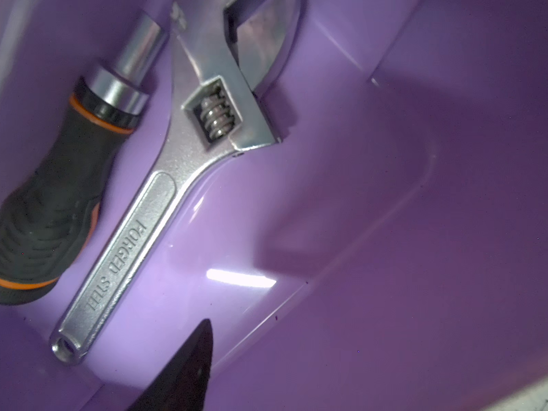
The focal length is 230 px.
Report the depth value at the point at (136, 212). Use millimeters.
~121 millimeters.
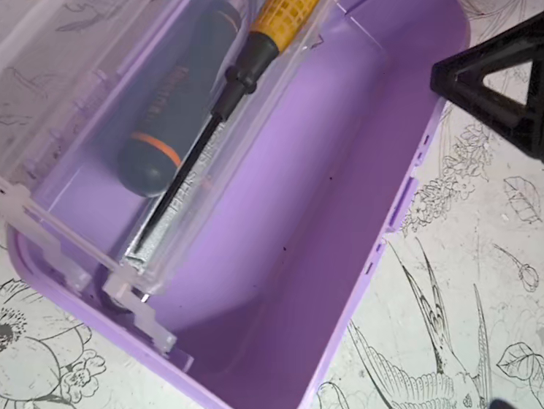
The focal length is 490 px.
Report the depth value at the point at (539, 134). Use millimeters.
~238 millimeters.
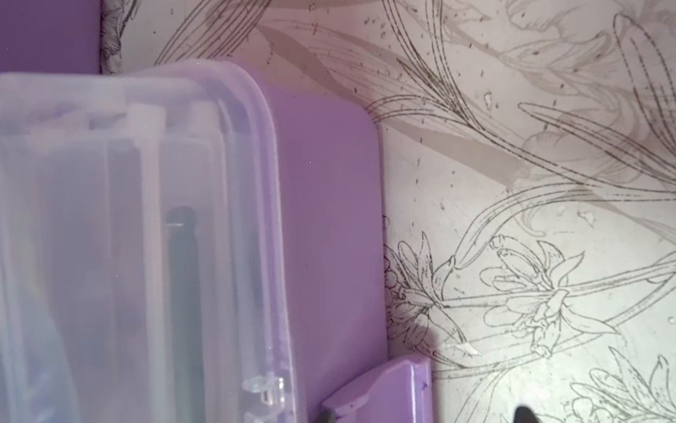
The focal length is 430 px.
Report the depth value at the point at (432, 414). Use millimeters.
~183 millimeters.
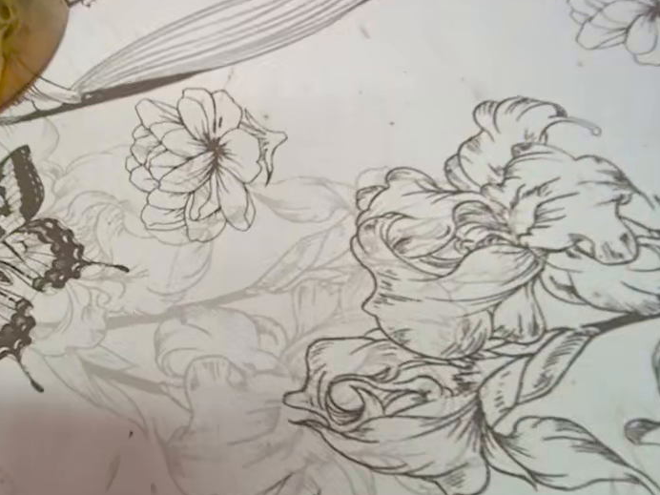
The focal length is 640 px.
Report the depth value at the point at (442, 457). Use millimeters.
~189 millimeters.
